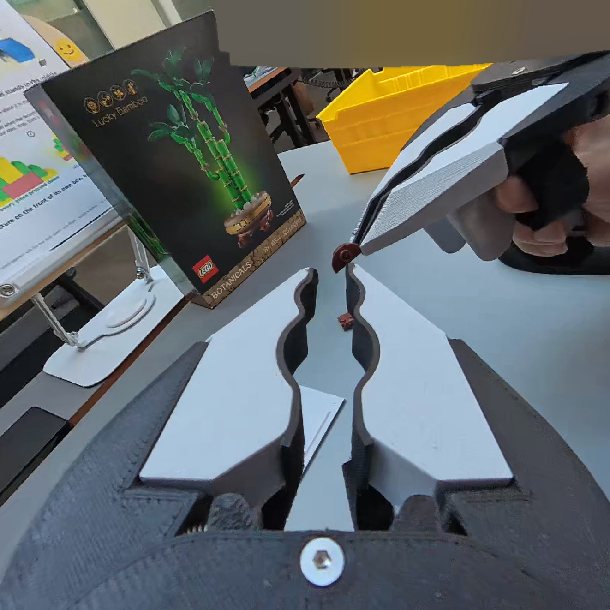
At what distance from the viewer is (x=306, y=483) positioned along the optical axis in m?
0.249

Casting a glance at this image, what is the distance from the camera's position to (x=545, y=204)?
0.146 m

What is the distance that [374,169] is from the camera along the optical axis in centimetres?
58.5

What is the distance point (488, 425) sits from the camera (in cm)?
7.0

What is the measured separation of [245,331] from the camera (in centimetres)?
10.1

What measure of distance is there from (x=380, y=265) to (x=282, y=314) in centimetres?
30.4

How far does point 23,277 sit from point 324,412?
313mm

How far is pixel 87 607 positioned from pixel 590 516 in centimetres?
7.2

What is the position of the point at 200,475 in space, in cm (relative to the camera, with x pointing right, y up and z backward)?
(-1.8, -3.0, -6.7)

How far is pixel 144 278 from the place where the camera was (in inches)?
23.72

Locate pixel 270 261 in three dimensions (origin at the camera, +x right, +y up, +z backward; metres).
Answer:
(-0.041, 0.058, -0.506)

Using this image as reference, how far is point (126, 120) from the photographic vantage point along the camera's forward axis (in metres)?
0.362

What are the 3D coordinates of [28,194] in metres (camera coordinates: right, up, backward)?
(-0.280, 0.113, -0.408)

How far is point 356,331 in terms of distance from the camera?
4.13 inches

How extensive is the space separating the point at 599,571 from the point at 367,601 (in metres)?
0.034

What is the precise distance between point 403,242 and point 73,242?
1.143ft

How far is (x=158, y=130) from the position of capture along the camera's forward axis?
383mm
